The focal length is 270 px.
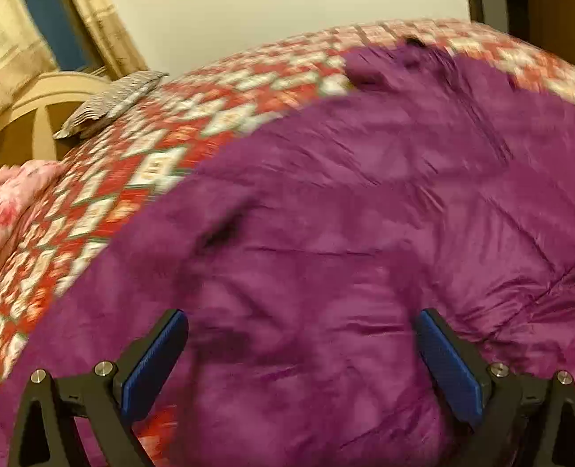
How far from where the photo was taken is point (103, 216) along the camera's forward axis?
13.13 inches

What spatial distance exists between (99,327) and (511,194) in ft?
1.05

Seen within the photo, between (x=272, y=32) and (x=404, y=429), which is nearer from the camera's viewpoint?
(x=404, y=429)

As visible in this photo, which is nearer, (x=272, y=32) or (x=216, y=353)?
(x=216, y=353)

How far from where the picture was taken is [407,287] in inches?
4.94

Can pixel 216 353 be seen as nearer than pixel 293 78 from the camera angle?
Yes

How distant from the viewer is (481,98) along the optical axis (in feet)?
0.67

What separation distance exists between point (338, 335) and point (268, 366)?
0.117ft

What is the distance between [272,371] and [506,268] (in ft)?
0.41

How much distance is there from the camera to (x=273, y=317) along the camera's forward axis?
12.6 cm

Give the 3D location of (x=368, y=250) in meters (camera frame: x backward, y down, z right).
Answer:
(-0.147, 0.010, 0.045)

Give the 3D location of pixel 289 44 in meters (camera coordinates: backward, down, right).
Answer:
(-0.838, -0.701, -0.002)

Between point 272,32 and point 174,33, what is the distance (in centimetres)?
80.4

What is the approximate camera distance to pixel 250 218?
17.2cm

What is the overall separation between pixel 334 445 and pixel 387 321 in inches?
2.49

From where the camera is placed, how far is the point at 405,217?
0.15 metres

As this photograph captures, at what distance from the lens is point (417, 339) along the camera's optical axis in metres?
0.10

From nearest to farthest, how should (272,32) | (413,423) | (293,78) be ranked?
(413,423) < (293,78) < (272,32)

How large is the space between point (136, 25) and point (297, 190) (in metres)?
2.48

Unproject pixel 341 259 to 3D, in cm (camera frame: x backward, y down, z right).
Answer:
(-14.7, 1.4, 2.9)

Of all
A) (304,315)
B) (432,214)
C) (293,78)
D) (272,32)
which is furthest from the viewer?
(272,32)

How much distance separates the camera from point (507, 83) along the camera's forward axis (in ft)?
0.67

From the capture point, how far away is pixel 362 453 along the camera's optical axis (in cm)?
8.1
